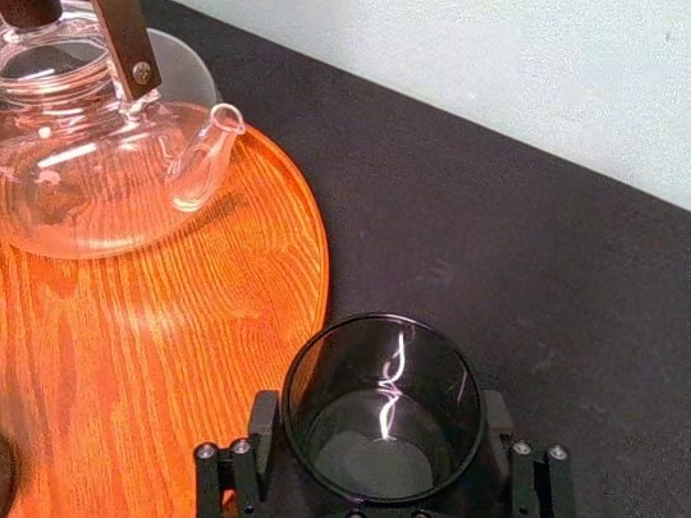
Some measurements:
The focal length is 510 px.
Comparing the point at (366, 293) and the point at (0, 512), the smaller distance from the camera belongs to the point at (0, 512).
The point at (0, 512) lies at a distance from the point at (366, 293) of about 177 millimetres.
Looking at the point at (616, 282) and the point at (383, 15), the camera sits closer to the point at (616, 282).
The point at (229, 313) lies at roughly 253 millimetres from the camera.
Checking the point at (246, 326) against the point at (430, 140), the one with less depth is the point at (246, 326).
